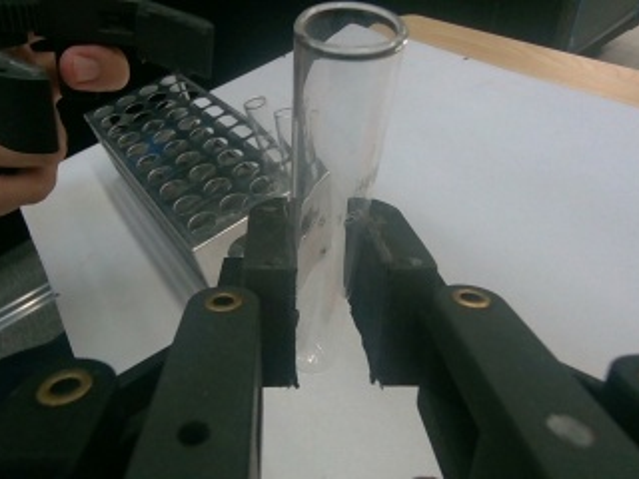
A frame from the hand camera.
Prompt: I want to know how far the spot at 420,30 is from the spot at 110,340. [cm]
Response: ~56.4 centimetres

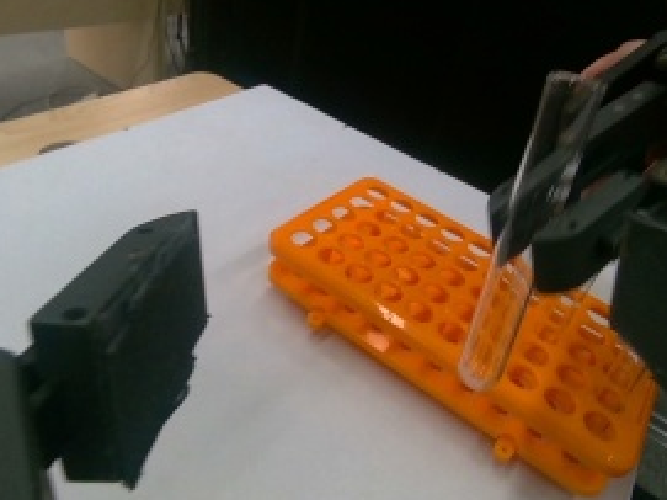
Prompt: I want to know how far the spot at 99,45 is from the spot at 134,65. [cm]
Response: ~21.6 centimetres

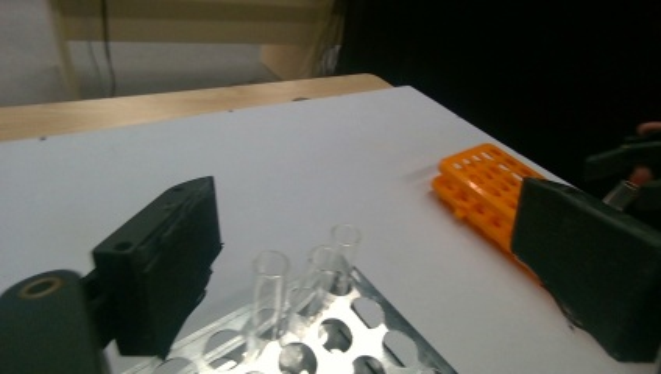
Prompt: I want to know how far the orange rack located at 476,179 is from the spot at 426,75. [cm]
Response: ~111.3 centimetres

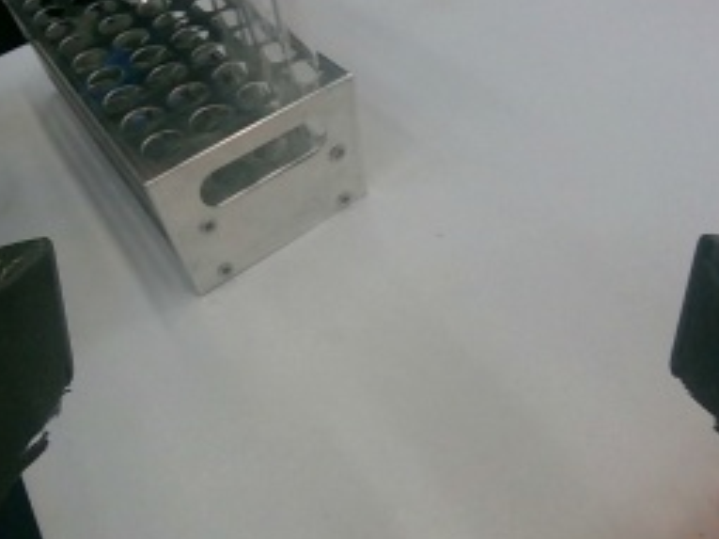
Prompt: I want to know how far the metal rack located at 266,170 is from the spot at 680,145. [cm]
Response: ~20.9 centimetres

